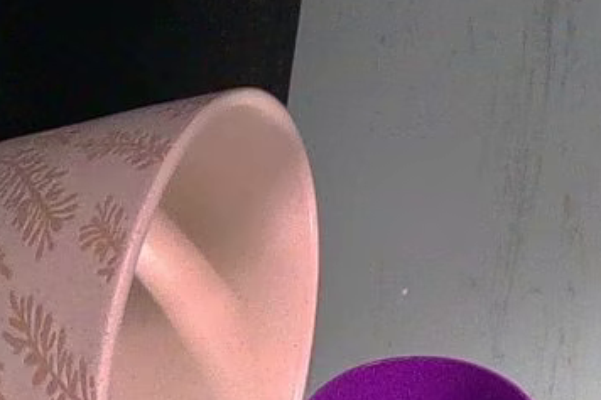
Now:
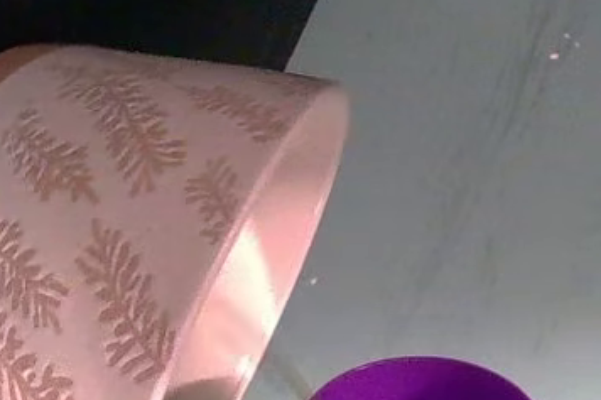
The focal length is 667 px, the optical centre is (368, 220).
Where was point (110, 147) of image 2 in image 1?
[16, 221]
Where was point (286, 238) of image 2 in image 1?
[286, 257]
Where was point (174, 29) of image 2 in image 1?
[130, 96]
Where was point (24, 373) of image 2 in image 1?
out of view
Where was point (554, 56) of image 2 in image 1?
out of view
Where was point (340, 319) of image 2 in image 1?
[440, 322]
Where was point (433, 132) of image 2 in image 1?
[474, 110]
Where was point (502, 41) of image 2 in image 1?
out of view
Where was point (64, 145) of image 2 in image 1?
out of view
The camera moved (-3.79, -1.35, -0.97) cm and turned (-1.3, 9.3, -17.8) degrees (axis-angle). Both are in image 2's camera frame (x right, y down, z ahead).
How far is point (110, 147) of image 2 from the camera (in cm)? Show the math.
Match in image 1: (16, 221)
Lens distortion: small
With the camera's turn undone = (16, 221) rotated by (1.3, -9.3, 17.8) degrees = (-114, 68)
Parallax in x = -114 − 110 = -224 px
Pixels from centre = -114 − 368 = -482 px
Depth = (focal length × move right − pixels from centre × move ahead) / parallax = (667 × (-3.79) − (-482) × (-0.97)) / (-224) = (-2527.93 − 467.54) / (-224) = -2995.47 / (-224) = 13.4 cm
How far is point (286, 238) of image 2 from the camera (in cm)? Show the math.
Match in image 1: (286, 257)
Lens distortion: small
With the camera's turn undone = (286, 257) rotated by (1.3, -9.3, 17.8) degrees = (169, 198)
Parallax in x = 169 − 286 = -117 px
Pixels from centre = 169 − 368 = -199 px
Depth = (focal length × move right − pixels from centre × move ahead) / parallax = (667 × (-3.79) − (-199) × (-0.97)) / (-117) = (-2527.93 − 193.03) / (-117) = -2720.96 / (-117) = 23.3 cm
